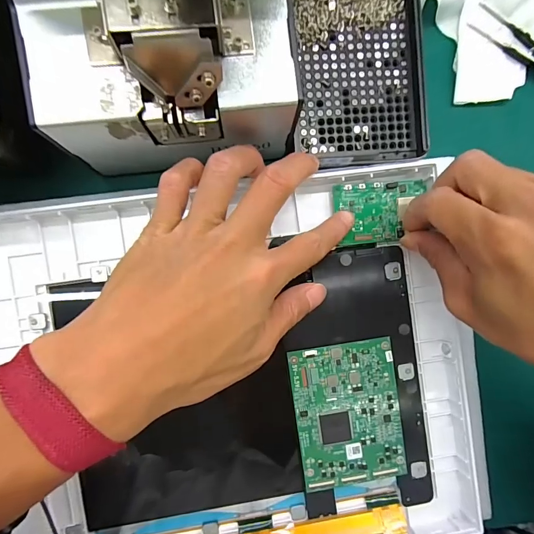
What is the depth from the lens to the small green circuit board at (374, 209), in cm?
23.8
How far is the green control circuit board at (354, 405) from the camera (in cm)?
24.0
